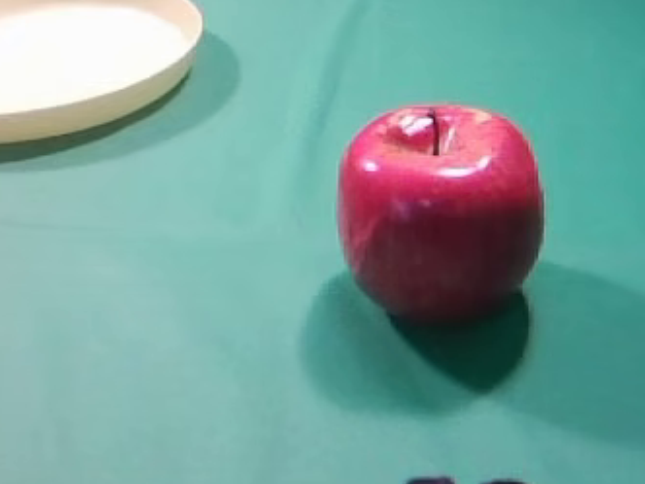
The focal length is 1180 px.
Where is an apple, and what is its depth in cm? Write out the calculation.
Pixel: (440, 208)
Edges: (441, 105), (441, 319)
Size in pixels = 319 − 105 = 214 px
Actual size ≈ 6.6 cm
Distance = focal length × actual size / size in pixels = 1180 × 6.6 / 214 = 36.4 cm
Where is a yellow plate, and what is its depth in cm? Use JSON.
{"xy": [33, 127], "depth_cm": 46.4}
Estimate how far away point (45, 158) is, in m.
0.457
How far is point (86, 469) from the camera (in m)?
0.313
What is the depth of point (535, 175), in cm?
35.1
